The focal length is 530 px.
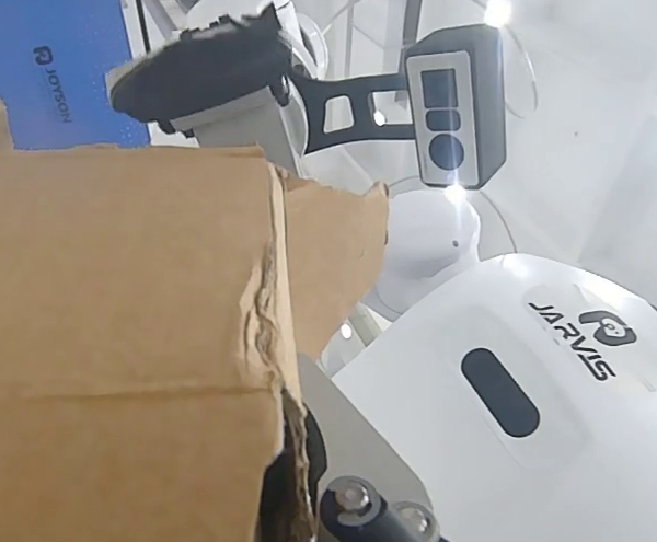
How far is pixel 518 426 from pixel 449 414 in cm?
4.4

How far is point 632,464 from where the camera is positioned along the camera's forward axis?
0.283 m

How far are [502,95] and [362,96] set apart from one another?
0.252 ft

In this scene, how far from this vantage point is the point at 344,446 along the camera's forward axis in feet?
0.318

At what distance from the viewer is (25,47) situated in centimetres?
269.7

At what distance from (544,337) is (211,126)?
23.5 centimetres

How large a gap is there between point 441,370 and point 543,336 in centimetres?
6.9

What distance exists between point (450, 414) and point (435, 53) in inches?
8.35

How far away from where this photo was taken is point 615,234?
14.534 feet

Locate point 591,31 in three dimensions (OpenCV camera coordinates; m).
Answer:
(1.951, -1.766, 4.284)

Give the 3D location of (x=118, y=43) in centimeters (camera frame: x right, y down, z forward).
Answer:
(-110.4, -119.5, 287.4)

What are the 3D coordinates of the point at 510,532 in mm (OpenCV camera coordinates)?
(106, 150, 288)

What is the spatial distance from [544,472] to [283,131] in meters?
0.233

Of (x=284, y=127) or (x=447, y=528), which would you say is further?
(x=447, y=528)

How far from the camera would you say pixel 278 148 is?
0.785 feet

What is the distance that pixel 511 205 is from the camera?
5186 mm

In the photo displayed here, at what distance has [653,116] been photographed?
4109 millimetres

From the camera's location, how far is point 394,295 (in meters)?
0.575

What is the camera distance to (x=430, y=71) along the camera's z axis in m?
0.249
